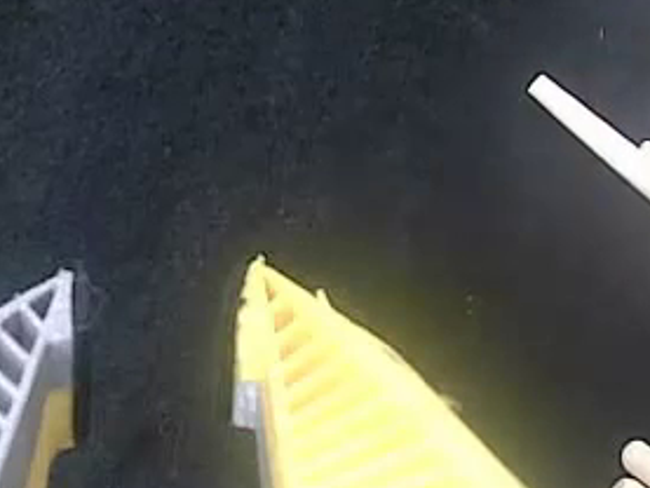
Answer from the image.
[request] The point at column 12, row 357 from the point at column 252, row 329, distance?
(a) 0.9 in
(b) 1.3 in
[reply] (b) 1.3 in
[request] What's the extra depth of the point at column 547, row 41 beyond the point at column 252, row 329?
(a) 4.4 in
(b) 3.0 in
[reply] (b) 3.0 in
[request] between the point at column 193, row 167 and the point at column 12, row 357 which is further from camera
(a) the point at column 193, row 167
(b) the point at column 12, row 357
[reply] (a) the point at column 193, row 167
[request] Of the point at column 310, row 343 and the point at column 627, row 52, which has the smaller depth?
(a) the point at column 310, row 343
(b) the point at column 627, row 52
[reply] (a) the point at column 310, row 343
[request] I'm checking: the point at column 409, row 479 further than 7 in from the camera?
(a) Yes
(b) No
[reply] (b) No
[request] How far is the point at column 409, row 479 away from the point at column 547, row 41?
(a) 1.4 in
(b) 2.1 in
(c) 5.0 in
(d) 3.2 in
[reply] (c) 5.0 in
